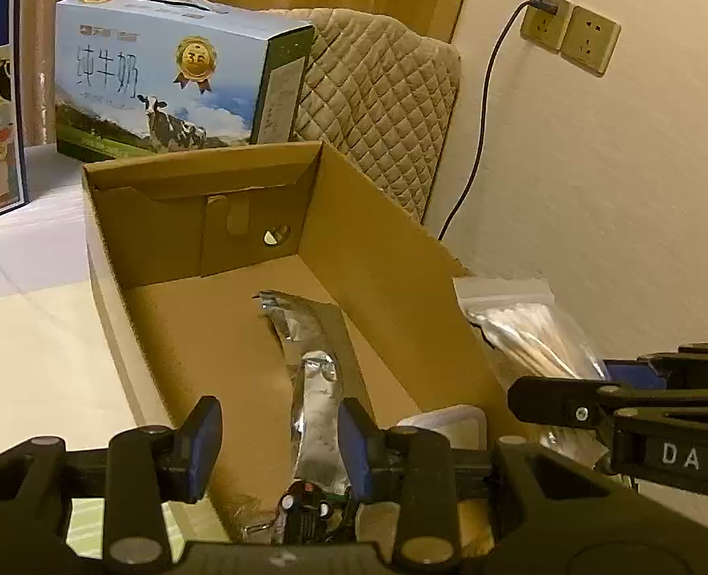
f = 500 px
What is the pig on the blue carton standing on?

The animal on the carton is a cow, not a pig, and it is standing on grass.

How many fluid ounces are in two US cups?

Two US cups hold 16 US fluid ounces.

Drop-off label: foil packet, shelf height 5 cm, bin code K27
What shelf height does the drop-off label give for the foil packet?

The label gives a shelf height of 5 cm.

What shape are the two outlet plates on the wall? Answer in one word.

Square

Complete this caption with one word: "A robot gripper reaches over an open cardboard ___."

Box

how far is the silver foil packet at (x=313, y=372) from the cardboard box at (x=383, y=265) in real life

About 11.8 centimeters

